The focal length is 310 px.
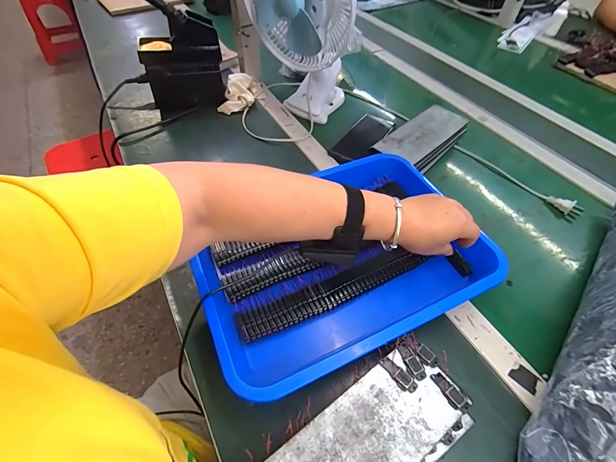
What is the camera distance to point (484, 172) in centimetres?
58.9

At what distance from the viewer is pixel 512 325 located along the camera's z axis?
398 millimetres

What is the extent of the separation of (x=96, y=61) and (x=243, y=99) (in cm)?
58.7

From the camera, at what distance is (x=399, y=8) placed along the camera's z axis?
1221 mm

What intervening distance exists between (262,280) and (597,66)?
1059mm

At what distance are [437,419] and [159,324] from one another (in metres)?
1.126

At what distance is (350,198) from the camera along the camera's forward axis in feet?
1.070

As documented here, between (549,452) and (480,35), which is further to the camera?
(480,35)

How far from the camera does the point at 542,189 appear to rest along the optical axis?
56.3cm

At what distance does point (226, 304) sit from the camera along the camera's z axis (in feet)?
1.247

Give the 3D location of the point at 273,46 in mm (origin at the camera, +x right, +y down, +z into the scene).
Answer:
(-66, -352, 595)

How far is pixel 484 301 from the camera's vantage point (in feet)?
1.377

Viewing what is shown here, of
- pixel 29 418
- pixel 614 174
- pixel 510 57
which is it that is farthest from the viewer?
pixel 510 57

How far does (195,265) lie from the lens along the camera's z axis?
0.363 m

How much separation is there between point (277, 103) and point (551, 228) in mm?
575

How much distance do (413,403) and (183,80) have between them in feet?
2.267

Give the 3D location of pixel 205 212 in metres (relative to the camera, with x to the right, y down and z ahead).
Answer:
(-0.089, -0.016, 0.271)

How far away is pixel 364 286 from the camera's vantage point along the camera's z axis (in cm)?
39.6

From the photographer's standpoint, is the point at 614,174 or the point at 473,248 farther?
the point at 614,174

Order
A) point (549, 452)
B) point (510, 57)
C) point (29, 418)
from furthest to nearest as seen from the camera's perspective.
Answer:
1. point (510, 57)
2. point (549, 452)
3. point (29, 418)

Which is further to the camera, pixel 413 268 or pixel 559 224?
pixel 559 224

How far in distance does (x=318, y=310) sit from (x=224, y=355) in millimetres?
117

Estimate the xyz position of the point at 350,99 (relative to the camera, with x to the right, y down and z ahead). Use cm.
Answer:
(9.9, -30.9, 73.1)
